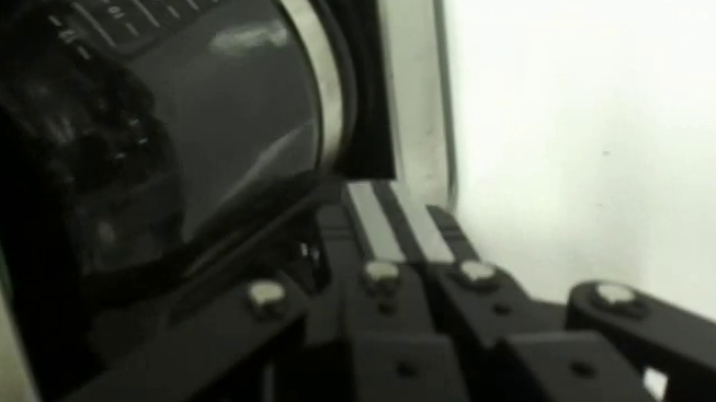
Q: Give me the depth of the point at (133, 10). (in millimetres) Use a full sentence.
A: The point at (133, 10) is at a depth of 266 millimetres.
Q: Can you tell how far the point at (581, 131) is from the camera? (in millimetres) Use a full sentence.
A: The camera sees the point at (581, 131) at a depth of 343 millimetres.
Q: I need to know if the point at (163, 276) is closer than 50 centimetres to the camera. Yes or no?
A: yes
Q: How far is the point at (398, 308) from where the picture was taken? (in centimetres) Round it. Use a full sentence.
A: From the lens, the point at (398, 308) is about 12 centimetres away.
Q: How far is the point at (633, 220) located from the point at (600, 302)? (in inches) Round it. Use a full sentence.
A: A string stretched from the point at (633, 220) to the point at (600, 302) would measure 9 inches.
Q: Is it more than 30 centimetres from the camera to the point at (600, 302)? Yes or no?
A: no
